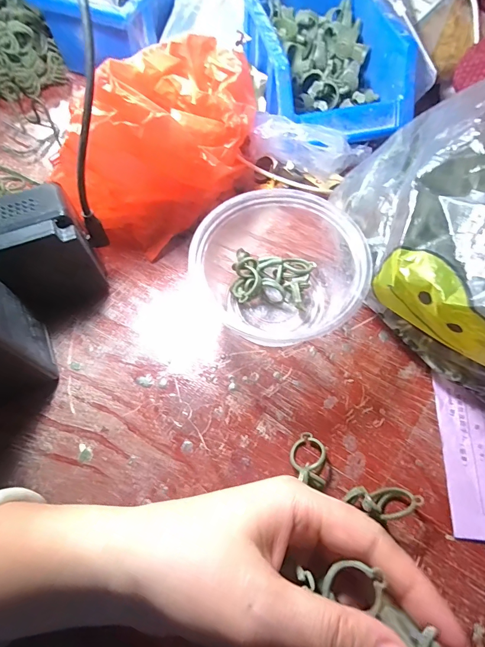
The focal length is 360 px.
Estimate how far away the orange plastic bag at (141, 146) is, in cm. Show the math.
Endpoints: (152, 45), (152, 260)
True size ≈ 16.8 cm
Size in pixels = 260 − 45 = 215 px
Depth = focal length × true size / size in pixels = 360 × 16.8 / 215 = 28.1 cm
